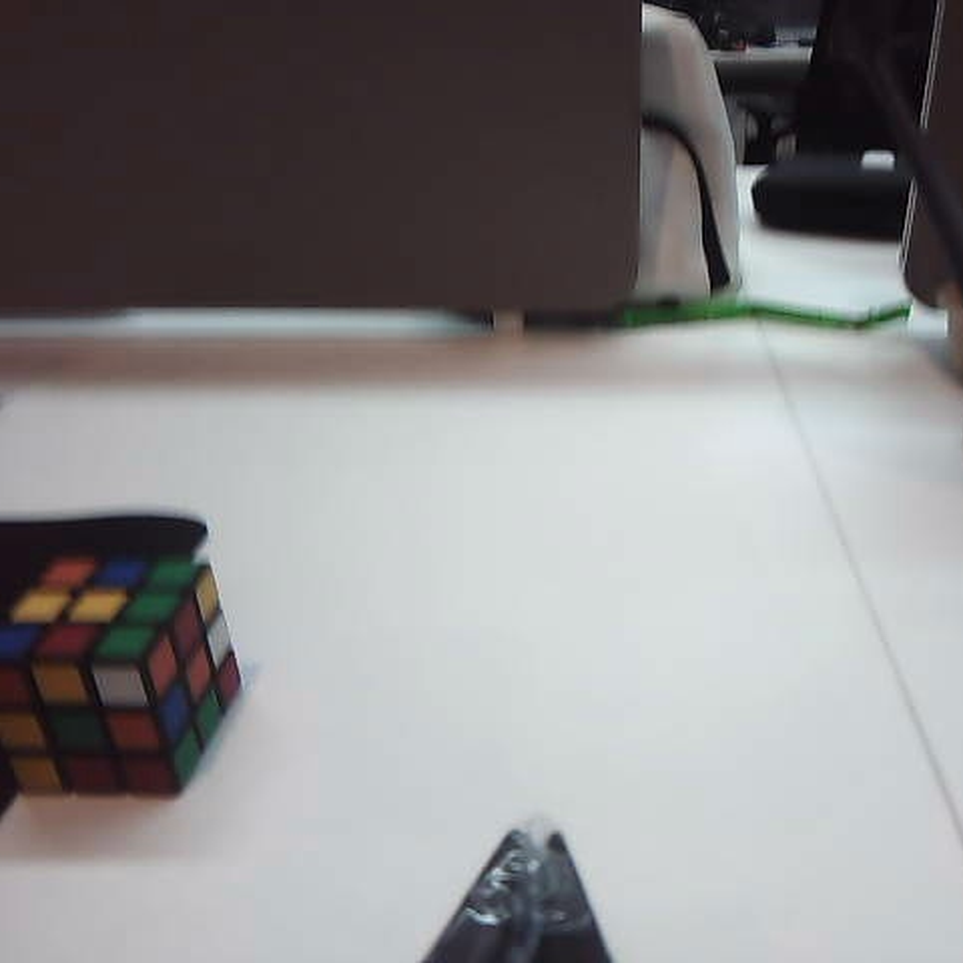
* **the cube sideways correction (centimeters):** left: 15.5
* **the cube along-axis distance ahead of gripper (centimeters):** 14.9
